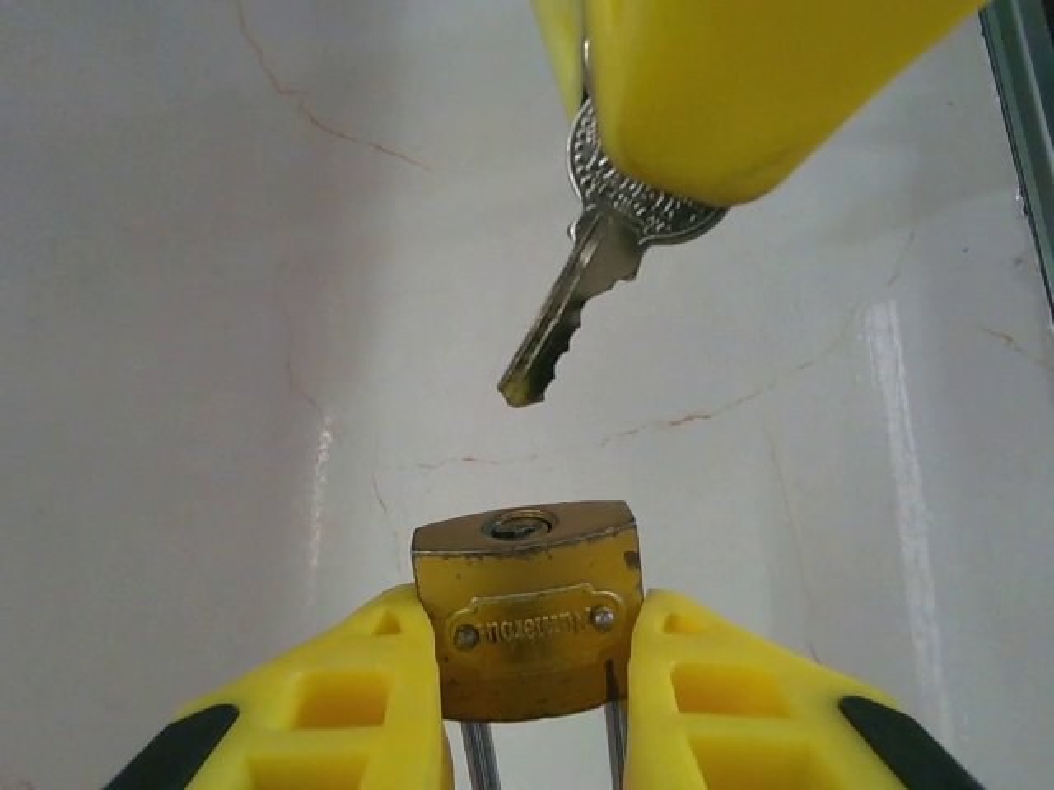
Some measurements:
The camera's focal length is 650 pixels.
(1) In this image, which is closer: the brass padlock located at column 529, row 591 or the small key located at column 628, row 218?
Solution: the small key
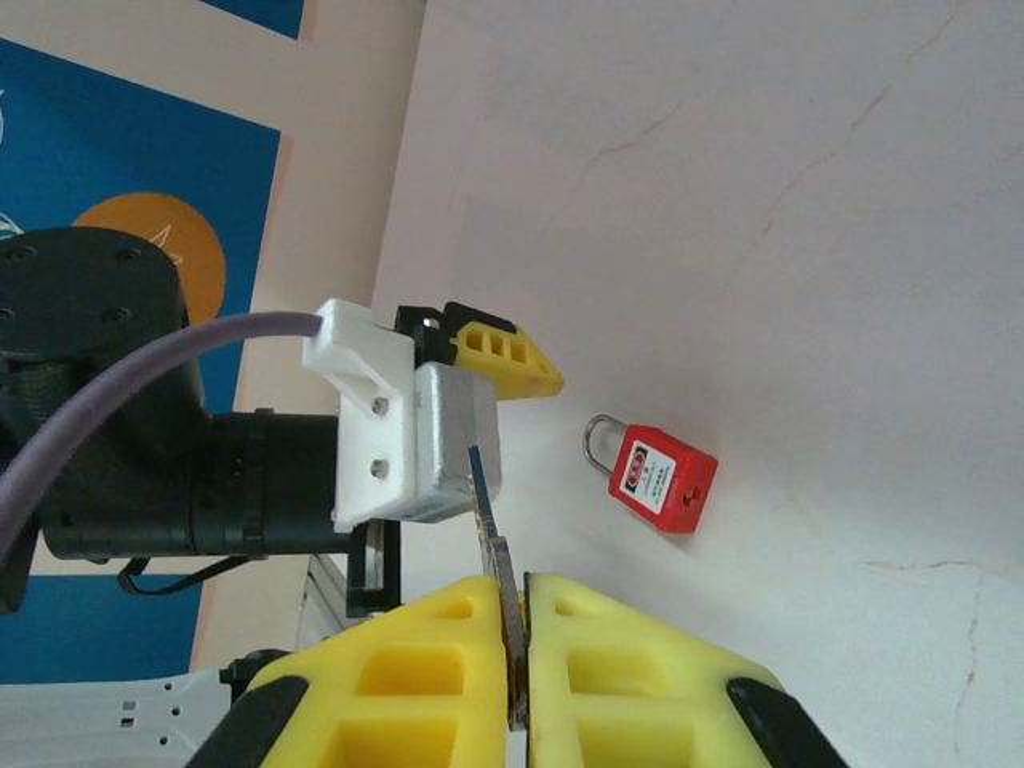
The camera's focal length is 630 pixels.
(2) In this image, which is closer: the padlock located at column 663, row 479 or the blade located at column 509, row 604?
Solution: the blade
